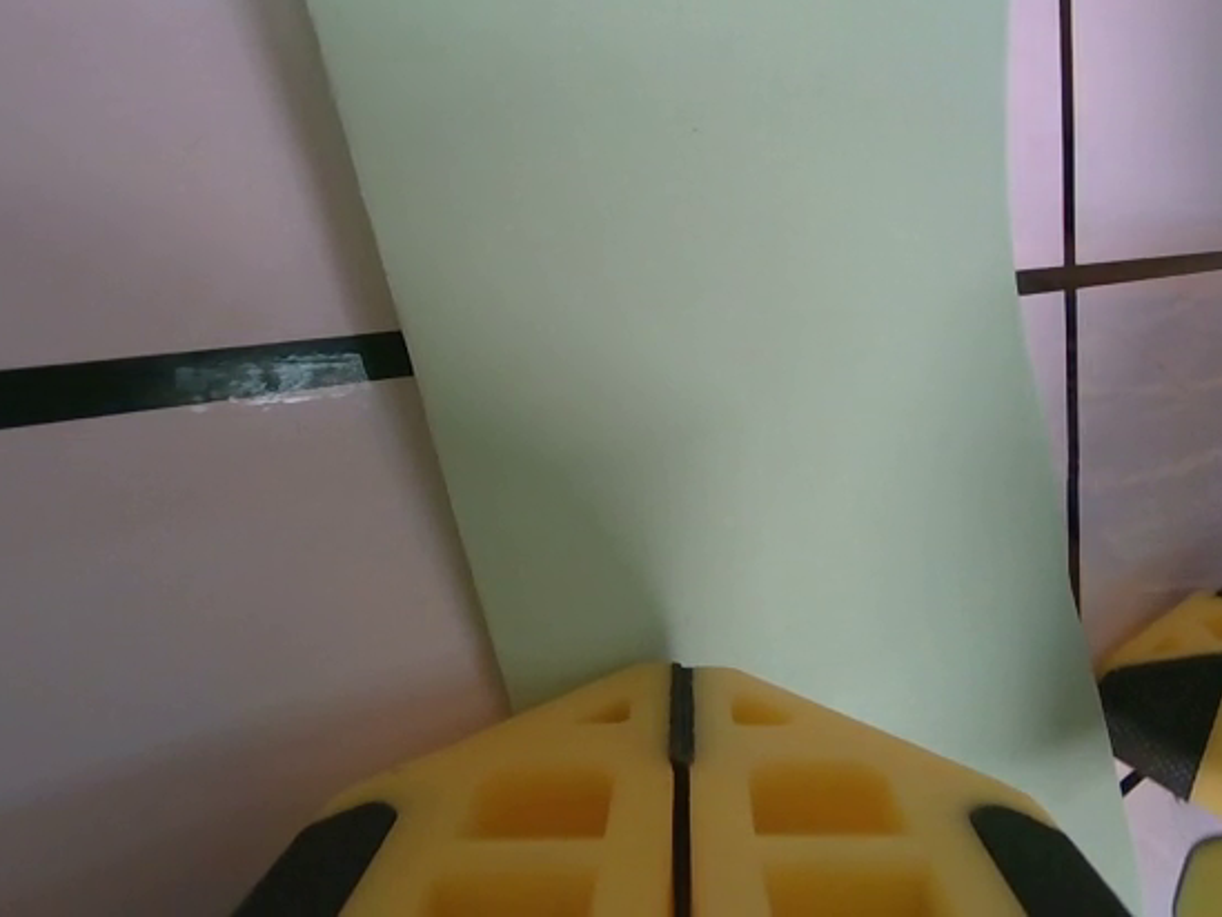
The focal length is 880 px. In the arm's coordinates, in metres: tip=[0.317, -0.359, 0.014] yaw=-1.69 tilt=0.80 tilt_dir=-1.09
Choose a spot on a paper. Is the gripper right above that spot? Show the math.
Paper: pixel (671, 103)
Spot straight below the gripper: (659, 697)
Offset right in the image ≈ 0.000 m
Offset up in the image ≈ 0.064 m
Image right, in the arm's axes = (cos(yaw), sin(yaw)) = (cos(-1.69), sin(-1.69)) = (-0.119, -0.993)
Image up, in the arm's axes = (-sin(yaw), cos(yaw)) = (0.993, -0.119)
Move = offset right × image right + offset up × image up = 0.000 × (-0.119, -0.993) + 0.064 × (0.993, -0.119) = (0.064, -0.008) m
New position = tip + move = (0.317, -0.359) + (0.064, -0.008) = (0.381, -0.367) m
Distance to move = √(0.064² + (-0.008)²) = 0.064 m
Lined up (within 0.02 m)? 0.064 ≥ 0.02, so no
